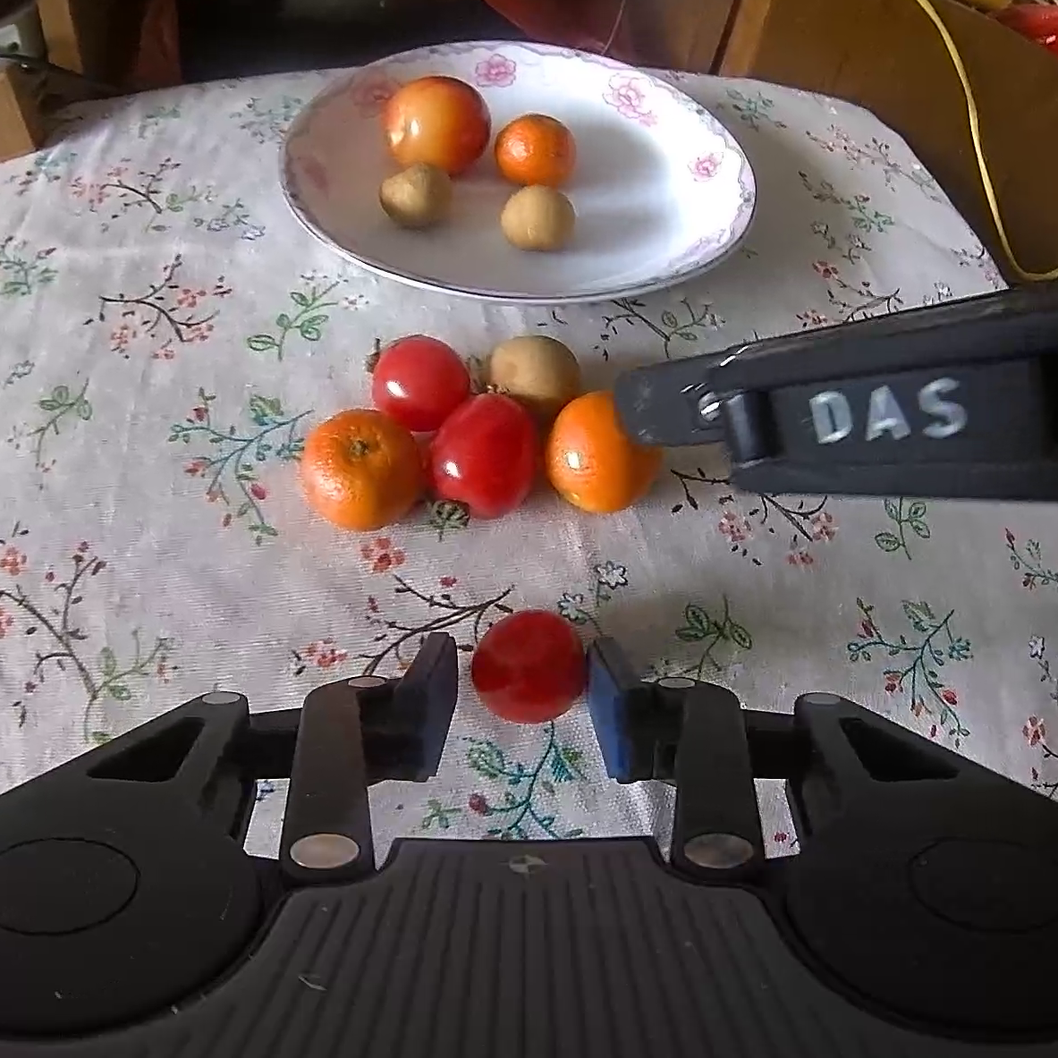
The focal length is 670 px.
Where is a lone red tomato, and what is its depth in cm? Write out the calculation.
Position in the image: (529, 676)
Edge pixels: (514, 612), (542, 722)
Size in the image = √((542 − 514)² + (722 − 612)²) = 114 px
True size ≈ 2.6 cm
Depth = focal length × true size ÷ size in the image = 670 × 2.6 ÷ 114 = 15.3 cm
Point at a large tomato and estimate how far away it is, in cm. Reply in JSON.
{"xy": [436, 124], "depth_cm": 22.6}
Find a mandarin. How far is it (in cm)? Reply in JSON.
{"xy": [535, 148], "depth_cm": 23.3}
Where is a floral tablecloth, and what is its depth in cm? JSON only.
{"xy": [81, 433], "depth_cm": 18.7}
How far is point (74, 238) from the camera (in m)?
0.229
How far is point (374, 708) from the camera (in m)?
0.105
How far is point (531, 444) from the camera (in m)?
0.183
